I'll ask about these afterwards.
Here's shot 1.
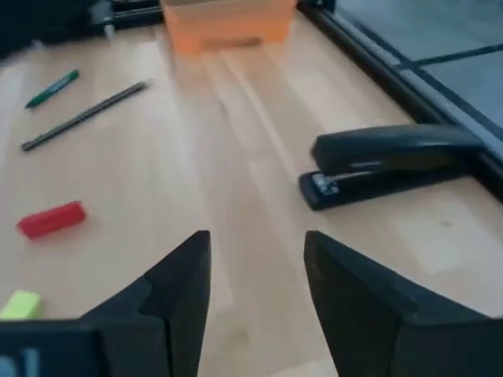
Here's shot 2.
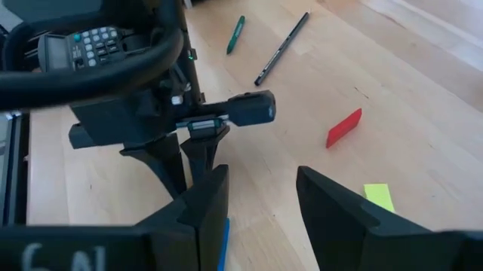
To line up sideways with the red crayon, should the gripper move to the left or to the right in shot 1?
left
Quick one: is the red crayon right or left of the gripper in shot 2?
right
